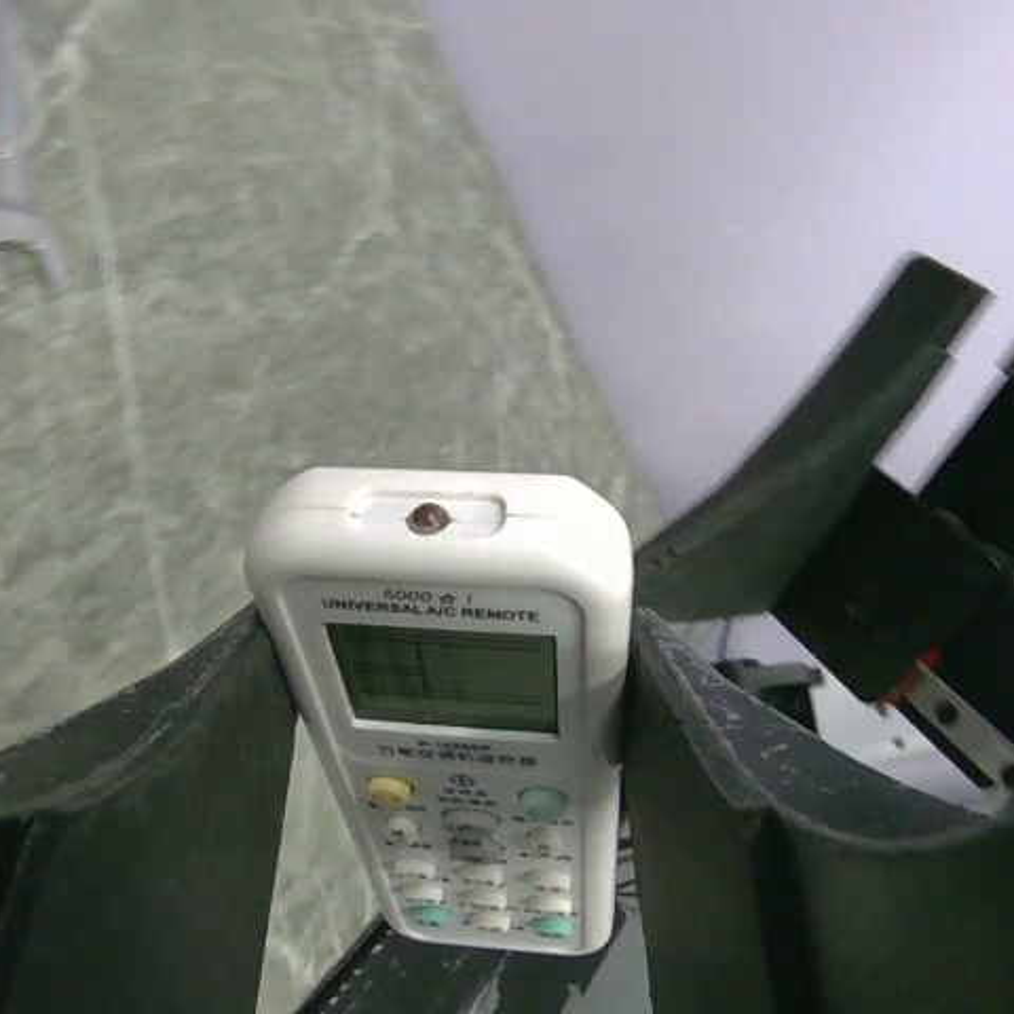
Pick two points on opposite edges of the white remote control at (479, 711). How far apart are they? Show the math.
Real size ≈ 4.5 cm
Edges: (298, 702), (614, 718)
Size in the image = √((614 − 298)² + (718 − 702)²) = 316 px
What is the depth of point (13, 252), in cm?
38.6
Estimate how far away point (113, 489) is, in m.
0.39
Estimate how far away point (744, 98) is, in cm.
68.0
